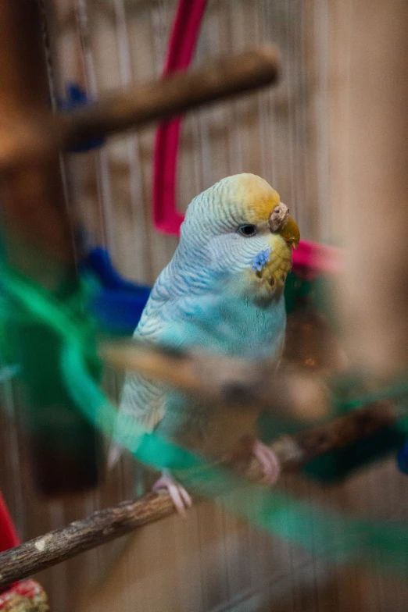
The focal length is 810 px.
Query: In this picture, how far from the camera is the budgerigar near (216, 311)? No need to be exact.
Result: 30 cm
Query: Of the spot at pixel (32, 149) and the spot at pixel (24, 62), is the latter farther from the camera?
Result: Yep
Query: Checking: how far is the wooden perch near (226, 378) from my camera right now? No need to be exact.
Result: 26 cm
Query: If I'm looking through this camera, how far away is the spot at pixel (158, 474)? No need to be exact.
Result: 36 cm
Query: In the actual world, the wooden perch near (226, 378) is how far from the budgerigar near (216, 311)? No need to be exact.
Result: 5 cm
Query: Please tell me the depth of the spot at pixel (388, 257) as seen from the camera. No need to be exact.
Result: 34 cm
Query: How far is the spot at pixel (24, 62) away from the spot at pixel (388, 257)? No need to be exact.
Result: 17 cm
